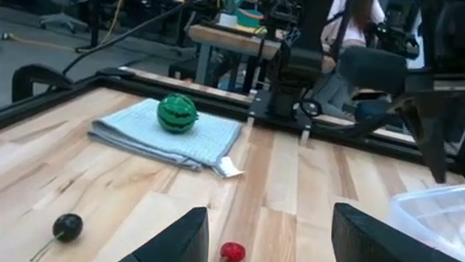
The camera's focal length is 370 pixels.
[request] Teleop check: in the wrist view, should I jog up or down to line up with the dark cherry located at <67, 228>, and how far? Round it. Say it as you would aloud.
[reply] eleven centimetres down
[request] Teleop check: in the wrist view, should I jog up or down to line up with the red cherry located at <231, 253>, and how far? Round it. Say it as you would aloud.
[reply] fourteen centimetres down
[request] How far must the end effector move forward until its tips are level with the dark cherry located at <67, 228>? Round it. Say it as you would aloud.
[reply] eighteen centimetres
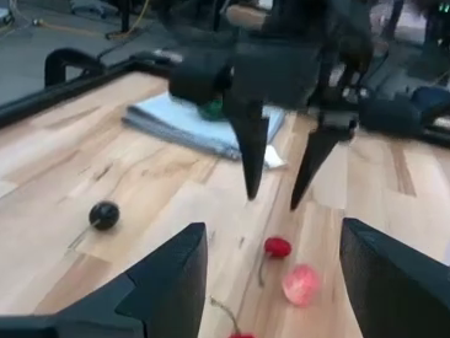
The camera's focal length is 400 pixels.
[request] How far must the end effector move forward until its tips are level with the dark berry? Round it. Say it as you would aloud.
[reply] twenty centimetres
